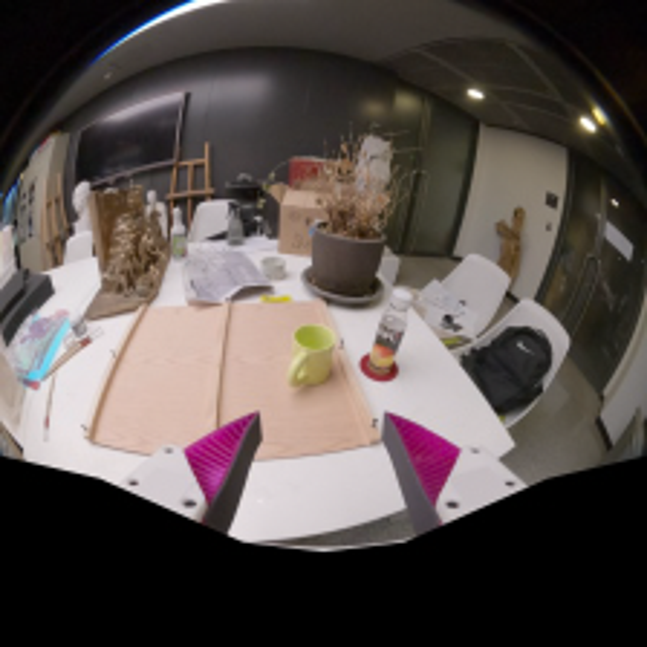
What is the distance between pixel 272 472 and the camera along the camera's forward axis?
13.24 inches

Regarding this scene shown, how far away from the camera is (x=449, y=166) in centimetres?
286.0

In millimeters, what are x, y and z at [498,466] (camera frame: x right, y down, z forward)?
(73, 61, 72)

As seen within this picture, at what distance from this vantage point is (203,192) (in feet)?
6.67

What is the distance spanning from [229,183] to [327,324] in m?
1.93

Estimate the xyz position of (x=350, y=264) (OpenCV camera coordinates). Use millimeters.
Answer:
(72, -162, 694)

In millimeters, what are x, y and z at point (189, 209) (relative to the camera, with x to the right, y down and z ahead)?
(-1415, -1173, 2156)

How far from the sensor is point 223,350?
1.734 feet

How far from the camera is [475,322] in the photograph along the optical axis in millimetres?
1277

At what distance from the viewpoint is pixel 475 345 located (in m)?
1.07

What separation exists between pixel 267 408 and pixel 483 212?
4202 millimetres

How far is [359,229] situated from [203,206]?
1.57m

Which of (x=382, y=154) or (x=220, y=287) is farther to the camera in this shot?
(x=382, y=154)

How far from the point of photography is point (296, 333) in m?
0.47

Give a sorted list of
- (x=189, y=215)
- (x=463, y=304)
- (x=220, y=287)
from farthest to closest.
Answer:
(x=189, y=215), (x=463, y=304), (x=220, y=287)

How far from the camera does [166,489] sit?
0.06m

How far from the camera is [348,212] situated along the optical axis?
67.9cm

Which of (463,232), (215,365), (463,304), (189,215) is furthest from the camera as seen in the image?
(463,232)

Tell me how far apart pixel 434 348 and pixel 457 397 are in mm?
176

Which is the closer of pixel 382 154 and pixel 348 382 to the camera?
pixel 348 382

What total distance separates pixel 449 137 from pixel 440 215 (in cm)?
131.8

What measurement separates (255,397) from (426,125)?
3691 mm
